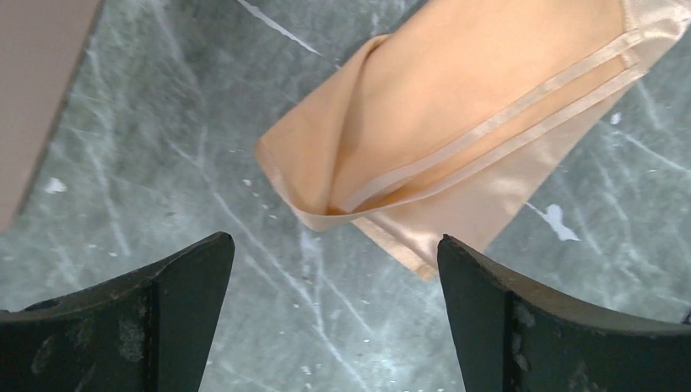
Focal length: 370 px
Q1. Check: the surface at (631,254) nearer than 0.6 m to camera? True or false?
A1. True.

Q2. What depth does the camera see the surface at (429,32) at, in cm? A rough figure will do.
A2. Approximately 24 cm.

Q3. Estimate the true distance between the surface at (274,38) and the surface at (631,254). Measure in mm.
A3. Approximately 299 mm.

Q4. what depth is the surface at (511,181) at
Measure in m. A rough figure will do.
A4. Approximately 0.25 m.

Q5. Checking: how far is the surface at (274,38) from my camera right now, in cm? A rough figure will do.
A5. Approximately 25 cm.

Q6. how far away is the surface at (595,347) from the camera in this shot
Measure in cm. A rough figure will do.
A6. Approximately 5 cm.

